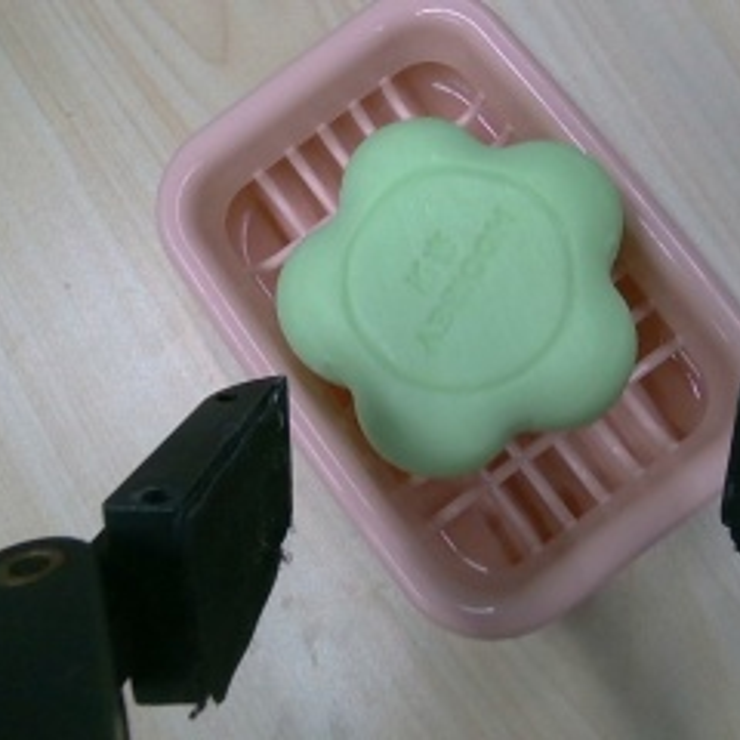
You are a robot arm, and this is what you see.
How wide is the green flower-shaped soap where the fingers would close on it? approx. 2.3 inches
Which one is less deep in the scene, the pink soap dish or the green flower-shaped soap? the green flower-shaped soap
